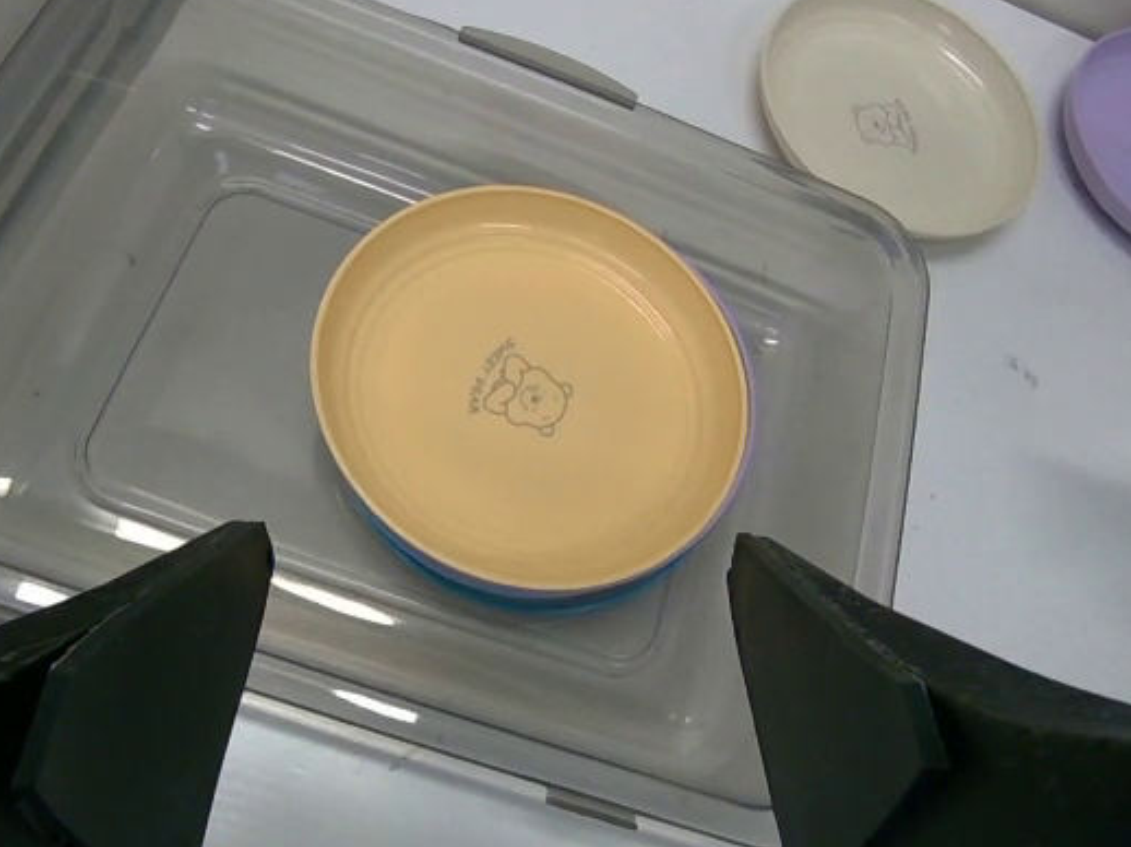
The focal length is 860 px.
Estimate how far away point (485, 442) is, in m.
0.381
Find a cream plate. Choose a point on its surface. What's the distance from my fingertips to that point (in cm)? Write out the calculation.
Where the fingertips would meet: pixel (493, 549), depth ≈ 14.9 cm
Cream plate: pixel (531, 374), depth ≈ 40.1 cm
Forward = object depth - fingertip depth = 40.1 - 14.9 = 25.2 cm
Right of the fingertips ≈ 0.8 cm
Down from the fingertips ≈ -5.4 cm
Distance = √(forward² + right² + down²) = √(25.2² + 0.8² + (-5.4)²) = 25.8 cm
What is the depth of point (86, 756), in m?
0.090
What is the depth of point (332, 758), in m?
0.375
